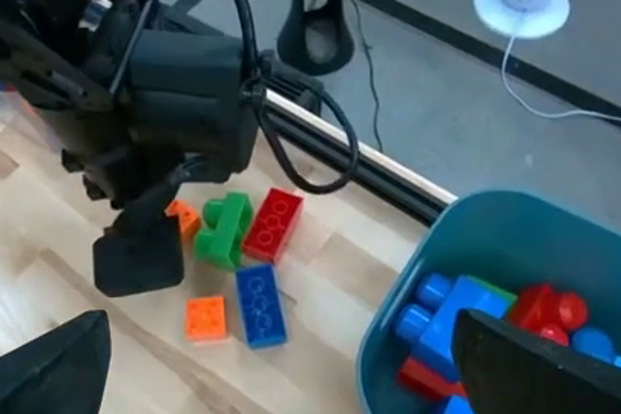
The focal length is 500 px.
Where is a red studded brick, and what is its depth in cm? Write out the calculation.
Position in the image: (273, 223)
Endpoints: (255, 218), (290, 234)
Span in pixels = sqrt((290 - 255)^2 + (234 - 218)^2) = 38 px
Actual span: about 3.5 cm
Depth = focal length * actual span / span in pixels = 500 * 3.5 / 38 = 46.1 cm
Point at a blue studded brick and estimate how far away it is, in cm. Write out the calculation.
Position in the image: (261, 304)
Endpoints: (252, 266), (268, 347)
Span in pixels = sqrt((268 - 252)^2 + (347 - 266)^2) = 83 px
Actual span: about 6.9 cm
Depth = focal length * actual span / span in pixels = 500 * 6.9 / 83 = 41.6 cm
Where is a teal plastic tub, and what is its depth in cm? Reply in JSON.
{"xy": [525, 270], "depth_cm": 36.8}
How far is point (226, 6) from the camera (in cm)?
174.5
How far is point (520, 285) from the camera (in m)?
0.381
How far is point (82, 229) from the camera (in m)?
0.478
